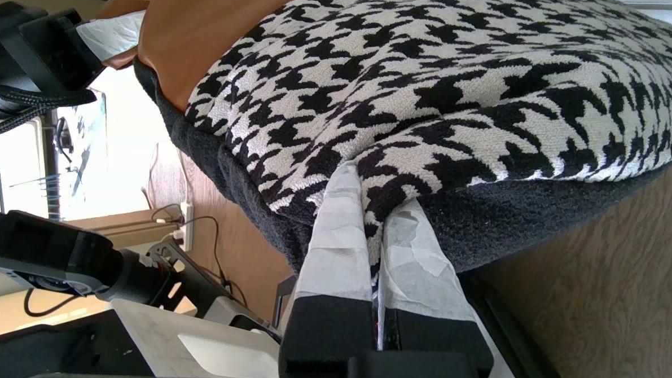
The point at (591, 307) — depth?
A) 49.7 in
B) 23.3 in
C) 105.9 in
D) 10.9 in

B

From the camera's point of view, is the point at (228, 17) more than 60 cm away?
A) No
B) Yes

A

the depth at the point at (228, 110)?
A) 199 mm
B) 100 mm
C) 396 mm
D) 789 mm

A

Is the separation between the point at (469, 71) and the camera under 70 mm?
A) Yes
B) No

B

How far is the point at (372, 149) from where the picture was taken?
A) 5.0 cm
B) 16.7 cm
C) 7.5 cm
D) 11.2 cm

D

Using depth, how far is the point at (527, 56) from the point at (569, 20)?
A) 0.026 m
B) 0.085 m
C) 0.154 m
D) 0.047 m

B

